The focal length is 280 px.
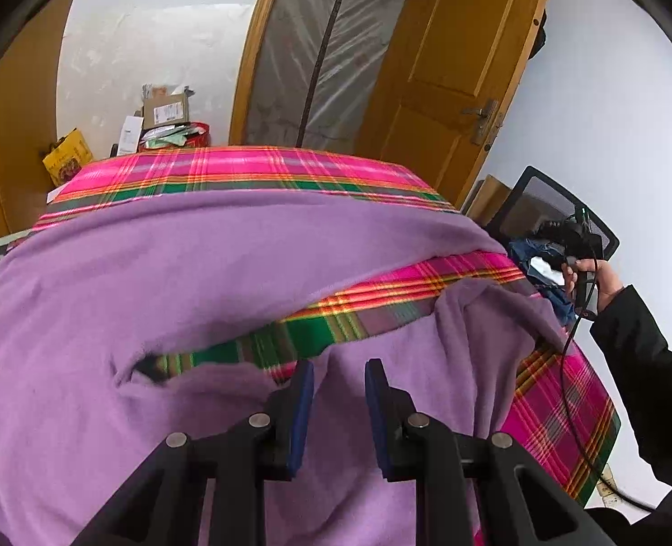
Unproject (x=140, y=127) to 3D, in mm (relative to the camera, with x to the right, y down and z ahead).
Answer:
(-779, -598, 787)

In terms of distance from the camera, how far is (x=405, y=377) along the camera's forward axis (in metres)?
0.186

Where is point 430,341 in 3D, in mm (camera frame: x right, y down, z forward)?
(81, 58, 222)

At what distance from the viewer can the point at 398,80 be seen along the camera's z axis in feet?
3.892

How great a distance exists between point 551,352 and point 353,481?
0.305 meters

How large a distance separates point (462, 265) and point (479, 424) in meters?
0.226

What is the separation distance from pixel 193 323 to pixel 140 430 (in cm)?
9.1

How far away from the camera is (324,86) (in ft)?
4.406

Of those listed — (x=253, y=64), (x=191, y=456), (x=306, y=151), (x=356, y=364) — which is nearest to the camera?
(x=191, y=456)

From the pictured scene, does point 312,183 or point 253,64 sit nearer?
point 312,183

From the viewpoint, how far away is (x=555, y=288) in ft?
1.846

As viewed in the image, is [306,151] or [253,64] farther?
[253,64]

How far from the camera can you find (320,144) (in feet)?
5.267

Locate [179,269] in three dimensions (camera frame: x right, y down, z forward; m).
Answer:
(-0.139, -0.005, 0.218)

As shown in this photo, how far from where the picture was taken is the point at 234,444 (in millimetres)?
64

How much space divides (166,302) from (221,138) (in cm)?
121.7

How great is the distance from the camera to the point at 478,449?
0.059 m

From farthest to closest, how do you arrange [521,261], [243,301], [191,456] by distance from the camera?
[521,261] → [243,301] → [191,456]

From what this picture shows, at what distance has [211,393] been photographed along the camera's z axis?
12.0cm

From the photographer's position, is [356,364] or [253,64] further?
[253,64]

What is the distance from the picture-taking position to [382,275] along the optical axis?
0.287m

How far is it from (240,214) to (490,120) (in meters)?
0.855

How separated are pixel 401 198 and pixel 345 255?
0.806 ft
